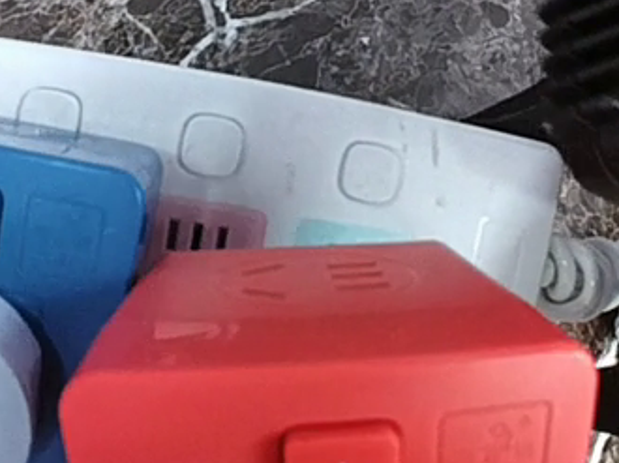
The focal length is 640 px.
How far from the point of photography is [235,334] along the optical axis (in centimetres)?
7.7

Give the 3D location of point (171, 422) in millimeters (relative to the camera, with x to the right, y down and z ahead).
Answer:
(-15, 21, 67)

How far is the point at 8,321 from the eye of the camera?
0.306 ft

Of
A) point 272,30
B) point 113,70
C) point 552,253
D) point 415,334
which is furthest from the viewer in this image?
point 272,30

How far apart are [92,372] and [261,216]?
0.098 m

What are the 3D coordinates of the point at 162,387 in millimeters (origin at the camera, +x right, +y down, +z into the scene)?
(-16, 17, 67)

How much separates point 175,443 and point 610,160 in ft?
0.217

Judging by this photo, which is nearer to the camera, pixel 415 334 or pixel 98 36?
pixel 415 334

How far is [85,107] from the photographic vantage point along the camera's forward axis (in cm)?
15.3

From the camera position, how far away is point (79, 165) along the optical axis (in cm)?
9.8

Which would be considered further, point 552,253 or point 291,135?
point 552,253

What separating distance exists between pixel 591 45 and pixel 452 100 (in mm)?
193

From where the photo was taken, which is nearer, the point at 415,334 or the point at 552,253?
the point at 415,334

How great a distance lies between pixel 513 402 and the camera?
0.224ft

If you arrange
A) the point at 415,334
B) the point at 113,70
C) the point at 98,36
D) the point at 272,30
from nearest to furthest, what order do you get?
the point at 415,334, the point at 113,70, the point at 98,36, the point at 272,30

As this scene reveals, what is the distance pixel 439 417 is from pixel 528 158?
0.411ft

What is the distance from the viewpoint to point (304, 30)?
255 mm

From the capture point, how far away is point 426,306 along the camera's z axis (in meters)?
0.085

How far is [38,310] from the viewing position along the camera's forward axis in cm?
10.0

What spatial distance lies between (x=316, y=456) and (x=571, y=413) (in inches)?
1.19

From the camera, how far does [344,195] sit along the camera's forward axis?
16.6cm

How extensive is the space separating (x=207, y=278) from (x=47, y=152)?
0.033 meters

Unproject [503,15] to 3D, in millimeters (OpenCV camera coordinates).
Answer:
(96, -107, 298)
